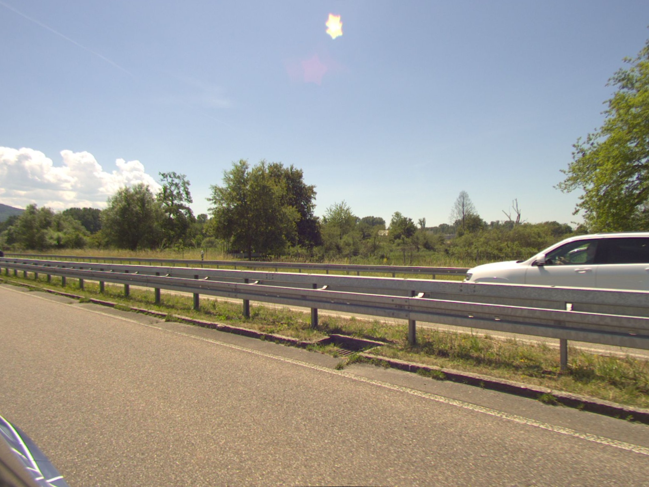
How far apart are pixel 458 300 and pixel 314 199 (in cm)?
5199

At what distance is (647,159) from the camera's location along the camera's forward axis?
1811 centimetres

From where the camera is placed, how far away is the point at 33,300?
40.3ft

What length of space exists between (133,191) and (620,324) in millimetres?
69387

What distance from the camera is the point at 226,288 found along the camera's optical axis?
8498 millimetres

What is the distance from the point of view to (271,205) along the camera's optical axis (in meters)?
40.8

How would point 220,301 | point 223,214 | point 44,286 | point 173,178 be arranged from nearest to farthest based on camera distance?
point 220,301 → point 44,286 → point 223,214 → point 173,178

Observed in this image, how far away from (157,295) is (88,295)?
2.05 meters

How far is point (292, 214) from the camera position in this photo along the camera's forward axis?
40275 millimetres

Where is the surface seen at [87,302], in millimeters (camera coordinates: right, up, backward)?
(-6779, -1625, -11919)

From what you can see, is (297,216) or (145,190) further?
(145,190)

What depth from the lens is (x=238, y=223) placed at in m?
38.2

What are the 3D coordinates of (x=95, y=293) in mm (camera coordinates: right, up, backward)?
(-7643, -1610, -13881)

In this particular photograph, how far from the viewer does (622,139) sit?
18.7 m

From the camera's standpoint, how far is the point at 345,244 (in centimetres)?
6543

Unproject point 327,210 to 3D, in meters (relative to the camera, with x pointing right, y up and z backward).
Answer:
(0.59, 5.63, -71.52)

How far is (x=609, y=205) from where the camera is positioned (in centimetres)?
2005

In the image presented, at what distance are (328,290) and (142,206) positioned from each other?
6450 cm

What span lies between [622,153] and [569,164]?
2.76 metres

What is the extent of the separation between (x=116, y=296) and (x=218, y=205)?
26.4 meters

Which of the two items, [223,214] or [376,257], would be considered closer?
[223,214]

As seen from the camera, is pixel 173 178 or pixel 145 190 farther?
pixel 173 178

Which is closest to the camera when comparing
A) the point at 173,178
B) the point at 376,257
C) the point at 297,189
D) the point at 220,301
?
the point at 220,301
